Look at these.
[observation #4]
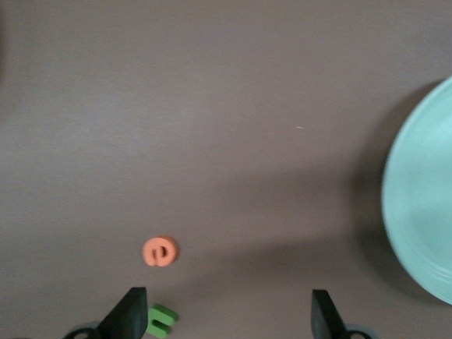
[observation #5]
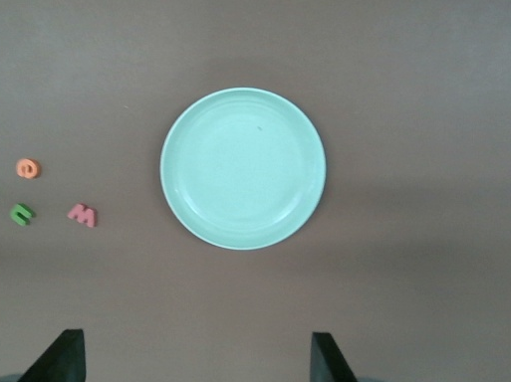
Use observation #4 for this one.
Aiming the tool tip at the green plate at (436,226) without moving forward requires 0.166 m to the right and 0.018 m up.
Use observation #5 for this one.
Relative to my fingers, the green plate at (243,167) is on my right.
